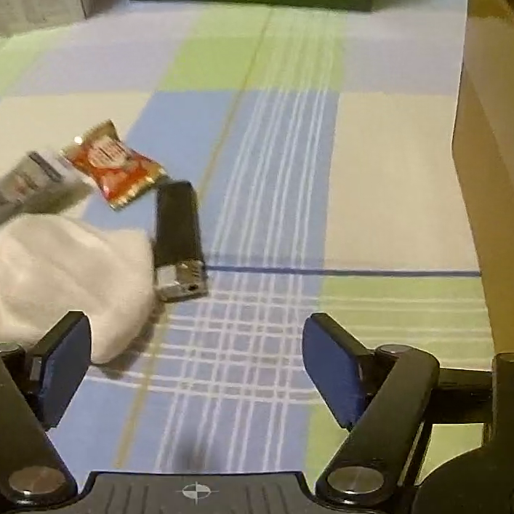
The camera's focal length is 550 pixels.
Question: If the red snack packet at <113, 161> stays put and the grey sachets at <10, 201> is nudged sideways toward it, is the grey sachets at <10, 201> nudged left or right?
Answer: right

Question: Does the right side of the frame lie nearer to the red snack packet at <113, 161> than the left side does?
Answer: no

Question: Is it false that the grey sachets at <10, 201> sits left of the photo's centre?
Answer: no

